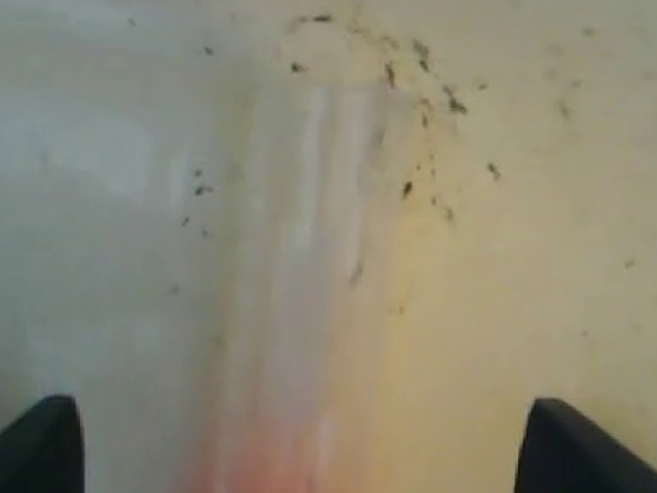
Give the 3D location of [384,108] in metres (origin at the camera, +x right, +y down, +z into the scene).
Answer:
(0.010, -0.025, 0.148)

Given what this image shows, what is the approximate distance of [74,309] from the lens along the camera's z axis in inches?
5.28

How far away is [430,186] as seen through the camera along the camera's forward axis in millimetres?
146

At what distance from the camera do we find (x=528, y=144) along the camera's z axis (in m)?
0.126

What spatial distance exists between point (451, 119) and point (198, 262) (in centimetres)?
5.1

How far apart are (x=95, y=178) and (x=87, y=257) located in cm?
1.3

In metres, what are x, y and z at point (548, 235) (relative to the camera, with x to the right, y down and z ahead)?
(0.034, -0.002, 0.126)

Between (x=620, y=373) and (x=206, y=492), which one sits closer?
(x=620, y=373)

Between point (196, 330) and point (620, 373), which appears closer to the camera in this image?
point (620, 373)

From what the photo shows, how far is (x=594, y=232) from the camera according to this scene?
4.71 inches

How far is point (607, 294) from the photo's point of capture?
11.9cm

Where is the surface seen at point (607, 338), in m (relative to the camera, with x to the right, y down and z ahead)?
(0.041, 0.013, 0.119)

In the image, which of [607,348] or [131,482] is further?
[131,482]

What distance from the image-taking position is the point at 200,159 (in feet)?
0.459

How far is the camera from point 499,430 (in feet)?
0.451

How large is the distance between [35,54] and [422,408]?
9.0 cm

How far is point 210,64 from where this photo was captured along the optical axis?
5.40 inches

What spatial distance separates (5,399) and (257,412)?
45 mm

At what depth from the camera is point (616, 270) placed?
0.385 ft

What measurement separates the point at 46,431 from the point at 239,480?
2.34 inches

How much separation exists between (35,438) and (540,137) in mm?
83
